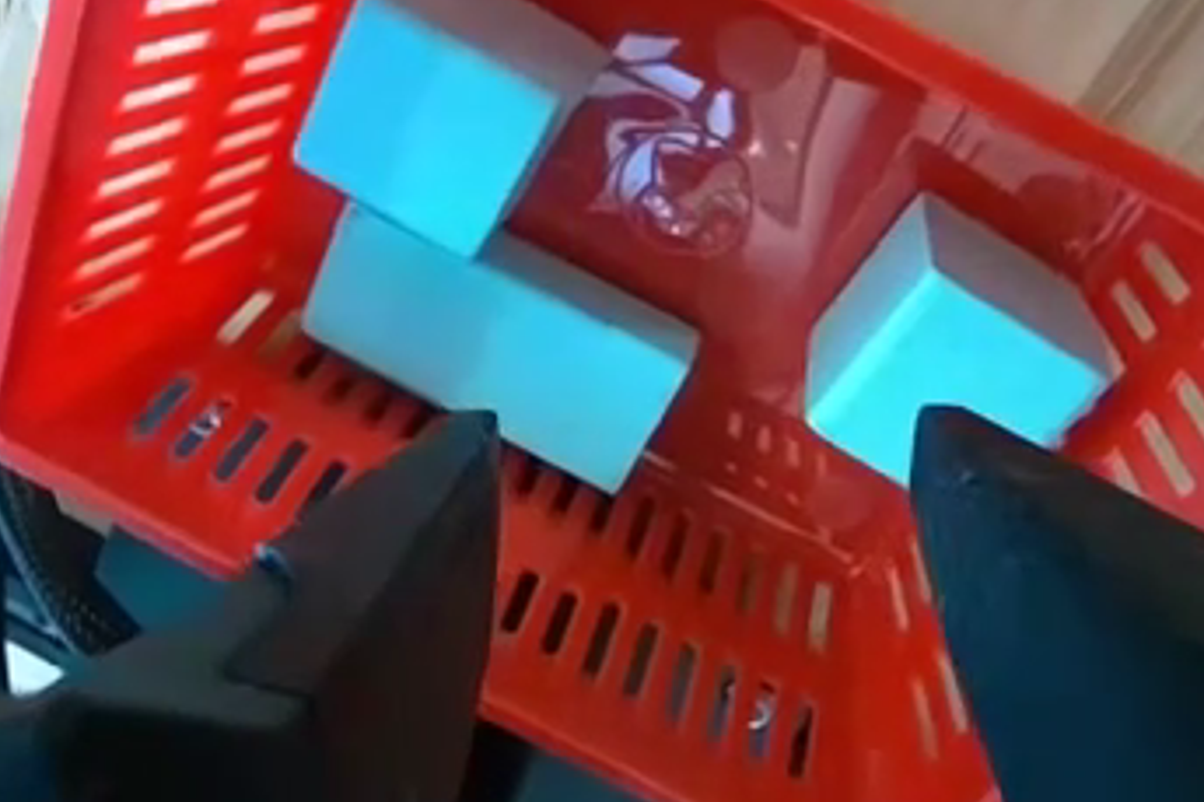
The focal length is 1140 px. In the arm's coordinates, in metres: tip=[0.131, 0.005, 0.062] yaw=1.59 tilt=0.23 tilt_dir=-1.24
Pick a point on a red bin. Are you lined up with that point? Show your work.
Red bin: at (190, 47)
Where the gripper would land: (792, 191)
Offset right in the image ≈ -0.079 m
Offset up in the image ≈ 0.028 m
Image right, in the arm's axes = (cos(yaw), sin(yaw)) = (cos(1.59), sin(1.59)) = (-0.019, 1.000)
Image up, in the arm's axes = (-sin(yaw), cos(yaw)) = (-1.000, -0.019)
Move = offset right · image right + offset up · image up = -0.079 · (-0.019, 1.000) + 0.028 · (-1.000, -0.019) = (-0.026, -0.080) m
New position = tip + move = (0.131, 0.005) + (-0.026, -0.080) = (0.105, -0.075) m
Distance to move = √((-0.026)² + (-0.080)²) = 0.084 m
Lined up (within 0.02 m)? 0.084 ≥ 0.02, so no
